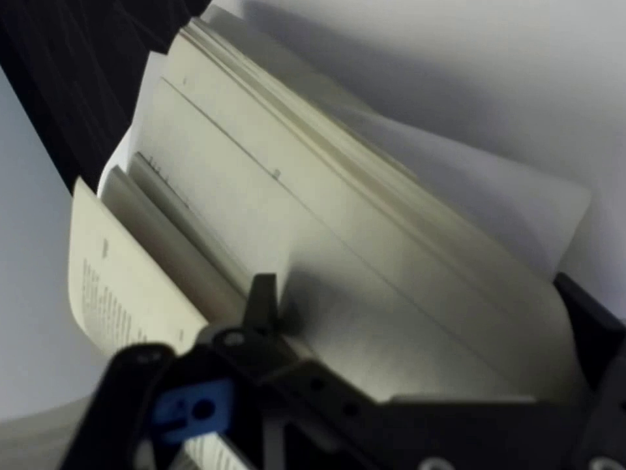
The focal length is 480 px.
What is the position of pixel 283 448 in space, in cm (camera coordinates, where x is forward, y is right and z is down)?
(10.0, -0.6, 4.4)

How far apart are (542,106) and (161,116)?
0.494 ft

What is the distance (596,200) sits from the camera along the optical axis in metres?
0.164

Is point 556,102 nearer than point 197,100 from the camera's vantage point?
Yes

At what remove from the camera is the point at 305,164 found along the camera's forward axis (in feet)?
0.530

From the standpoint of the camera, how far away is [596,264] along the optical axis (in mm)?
170

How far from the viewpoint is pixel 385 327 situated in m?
0.144

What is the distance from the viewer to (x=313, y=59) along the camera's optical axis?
0.220 meters

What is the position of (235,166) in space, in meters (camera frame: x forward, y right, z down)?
(0.180, -0.029, -0.026)

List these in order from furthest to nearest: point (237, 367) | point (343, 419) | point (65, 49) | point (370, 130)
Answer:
1. point (65, 49)
2. point (370, 130)
3. point (237, 367)
4. point (343, 419)

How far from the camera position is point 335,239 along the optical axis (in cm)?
15.4

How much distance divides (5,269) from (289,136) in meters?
2.368

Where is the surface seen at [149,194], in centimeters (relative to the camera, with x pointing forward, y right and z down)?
(20.9, -7.1, -1.8)

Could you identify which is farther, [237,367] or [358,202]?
[358,202]

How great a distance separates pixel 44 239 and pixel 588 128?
249.3 centimetres

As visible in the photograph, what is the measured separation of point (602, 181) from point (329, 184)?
92 millimetres

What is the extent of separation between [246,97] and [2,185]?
244.6cm

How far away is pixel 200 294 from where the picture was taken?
176mm

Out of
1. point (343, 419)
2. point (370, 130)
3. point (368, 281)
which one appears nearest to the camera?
point (343, 419)

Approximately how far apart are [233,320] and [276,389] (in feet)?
0.267

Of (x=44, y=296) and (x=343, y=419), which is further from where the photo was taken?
(x=44, y=296)

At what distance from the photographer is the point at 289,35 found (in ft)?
0.733

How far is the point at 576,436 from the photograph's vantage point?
0.251 ft
